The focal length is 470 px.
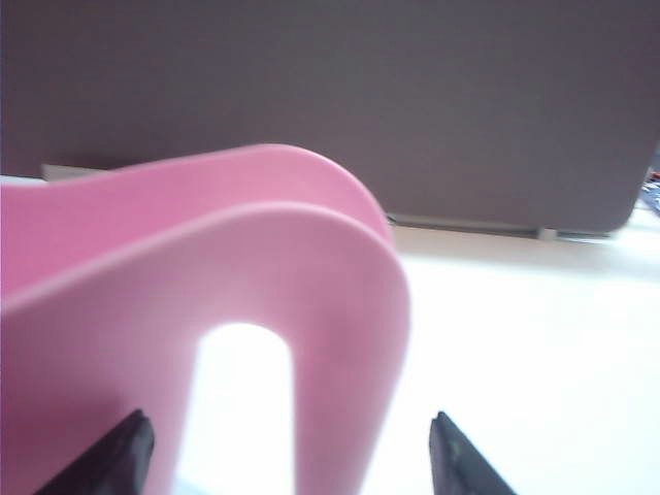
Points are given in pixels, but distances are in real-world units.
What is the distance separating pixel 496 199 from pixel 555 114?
0.129m

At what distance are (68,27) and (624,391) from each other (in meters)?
0.705

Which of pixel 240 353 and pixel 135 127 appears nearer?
pixel 240 353

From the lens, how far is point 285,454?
29.8cm

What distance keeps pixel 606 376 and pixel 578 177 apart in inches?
12.38

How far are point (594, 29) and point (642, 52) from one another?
6.6 centimetres

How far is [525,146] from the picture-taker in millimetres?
609

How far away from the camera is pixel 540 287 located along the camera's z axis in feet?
1.806

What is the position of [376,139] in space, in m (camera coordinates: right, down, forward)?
(0.054, -0.140, 0.615)

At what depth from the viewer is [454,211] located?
2.184 feet

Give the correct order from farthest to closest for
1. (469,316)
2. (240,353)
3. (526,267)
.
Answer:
(526,267), (469,316), (240,353)

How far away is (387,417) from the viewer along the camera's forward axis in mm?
334

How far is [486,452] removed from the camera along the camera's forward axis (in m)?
0.315

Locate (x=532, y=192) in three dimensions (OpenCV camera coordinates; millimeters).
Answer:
(268, -73, 643)

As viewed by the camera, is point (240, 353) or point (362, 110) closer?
point (240, 353)

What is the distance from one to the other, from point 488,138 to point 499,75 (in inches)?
3.06

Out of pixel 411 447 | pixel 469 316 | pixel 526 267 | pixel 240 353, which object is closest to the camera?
pixel 411 447

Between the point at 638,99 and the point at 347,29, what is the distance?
0.361 meters

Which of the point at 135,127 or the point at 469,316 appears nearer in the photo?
the point at 469,316

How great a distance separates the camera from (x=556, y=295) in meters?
0.535

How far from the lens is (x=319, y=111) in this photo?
1.971 feet

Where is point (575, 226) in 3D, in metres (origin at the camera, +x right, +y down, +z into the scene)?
(0.339, -0.028, 0.666)

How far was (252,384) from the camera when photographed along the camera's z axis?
353 millimetres
